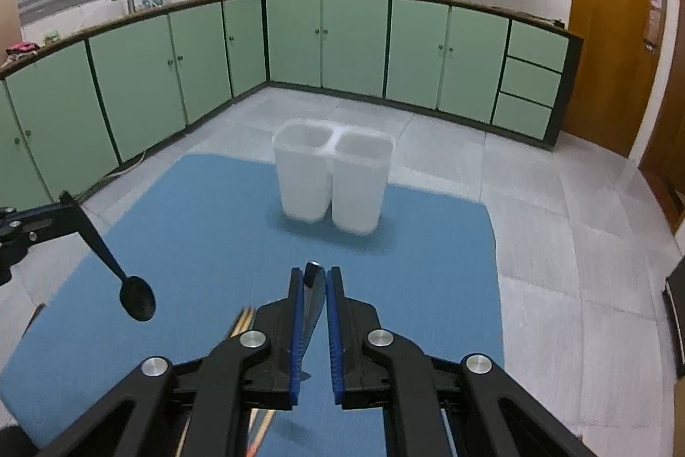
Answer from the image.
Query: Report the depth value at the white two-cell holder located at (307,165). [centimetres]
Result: 39.9cm
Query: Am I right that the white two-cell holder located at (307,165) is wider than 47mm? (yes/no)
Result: yes
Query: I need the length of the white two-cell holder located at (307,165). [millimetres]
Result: 142mm
